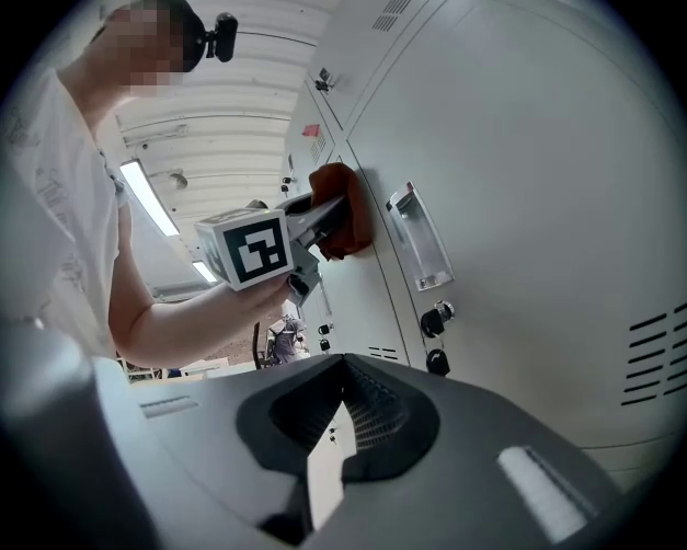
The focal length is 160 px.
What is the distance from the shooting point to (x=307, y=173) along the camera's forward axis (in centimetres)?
37.7

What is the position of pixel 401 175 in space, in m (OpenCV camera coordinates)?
(0.061, -0.105, 0.154)

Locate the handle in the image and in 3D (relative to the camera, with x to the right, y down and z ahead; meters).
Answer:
(419,248), at (0.074, -0.026, 0.153)

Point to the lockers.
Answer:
(518, 160)

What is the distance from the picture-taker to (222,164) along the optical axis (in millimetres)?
1435

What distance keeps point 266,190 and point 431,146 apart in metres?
2.571

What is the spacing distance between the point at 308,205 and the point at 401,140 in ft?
0.528

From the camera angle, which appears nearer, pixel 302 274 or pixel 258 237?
pixel 258 237

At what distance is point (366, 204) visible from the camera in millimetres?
212

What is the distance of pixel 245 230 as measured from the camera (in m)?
0.126

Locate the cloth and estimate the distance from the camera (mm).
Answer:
[345, 209], 227 mm

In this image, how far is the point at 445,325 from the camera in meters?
0.137

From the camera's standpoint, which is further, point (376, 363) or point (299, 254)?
point (299, 254)

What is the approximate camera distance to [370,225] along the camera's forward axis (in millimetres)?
211

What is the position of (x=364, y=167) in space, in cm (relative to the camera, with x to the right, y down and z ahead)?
(2.8, -14.7, 20.1)

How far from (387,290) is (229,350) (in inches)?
196.08

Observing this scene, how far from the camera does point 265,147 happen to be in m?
1.464

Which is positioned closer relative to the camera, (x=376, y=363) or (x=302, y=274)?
(x=376, y=363)

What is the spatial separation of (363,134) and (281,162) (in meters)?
2.119

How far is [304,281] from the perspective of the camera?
9.24 inches
